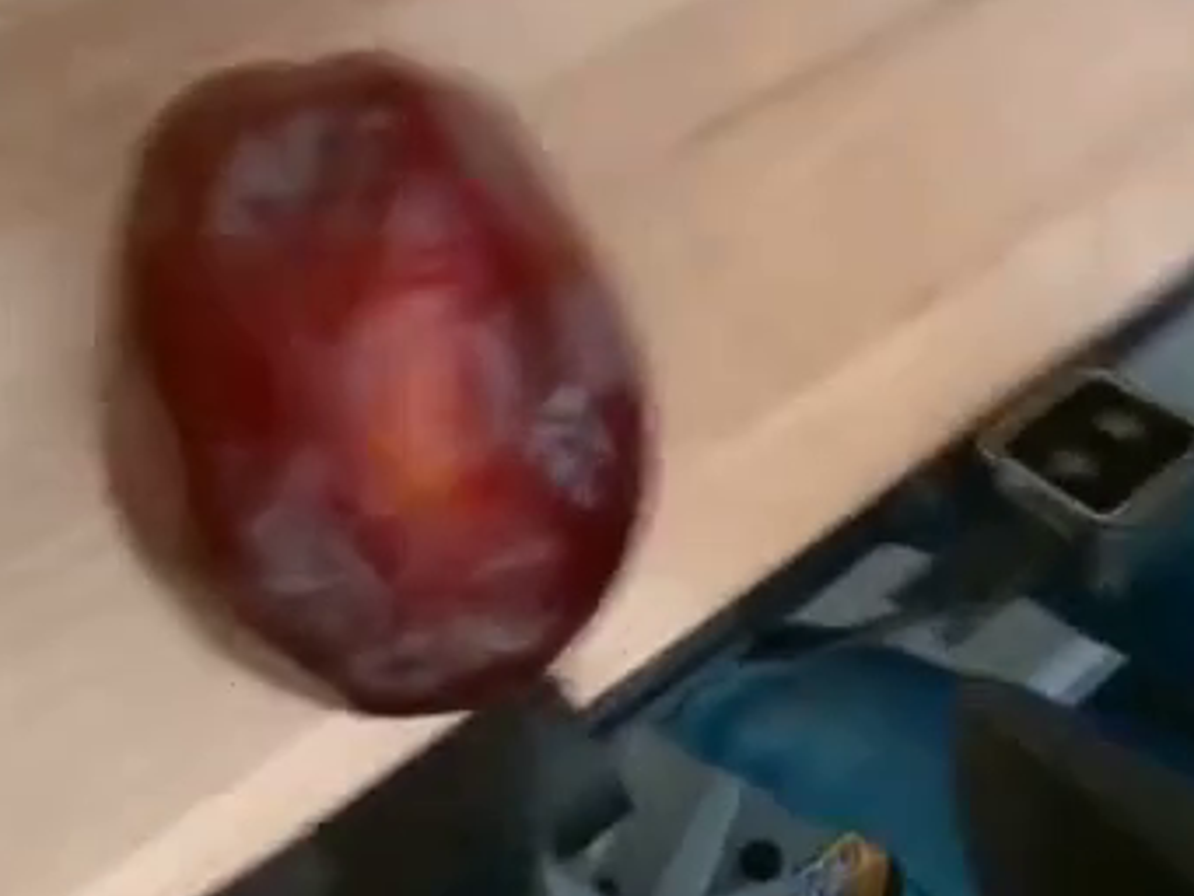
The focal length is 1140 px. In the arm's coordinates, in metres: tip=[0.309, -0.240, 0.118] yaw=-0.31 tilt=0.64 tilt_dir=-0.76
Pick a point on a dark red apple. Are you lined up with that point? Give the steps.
Dark red apple: pixel (383, 390)
Spot straight below the gripper: (519, 524)
Offset right in the picture ≈ -0.012 m
Offset up in the picture ≈ 0.019 m
Picture right, in the arm's axes = (cos(yaw), sin(yaw)) = (cos(-0.31), sin(-0.31)) = (0.952, -0.305)
Picture up, in the arm's axes = (-sin(yaw), cos(yaw)) = (0.305, 0.952)
Move = offset right * picture right + offset up * picture up = -0.012 * (0.952, -0.305) + 0.019 * (0.305, 0.952) = (-0.006, 0.022) m
New position = tip + move = (0.309, -0.240) + (-0.006, 0.022) = (0.303, -0.218) m
Distance to move = sqrt((-0.006)^2 + 0.022^2) = 0.023 m
Lined up (within 0.02 m)? 0.023 >= 0.02, so no
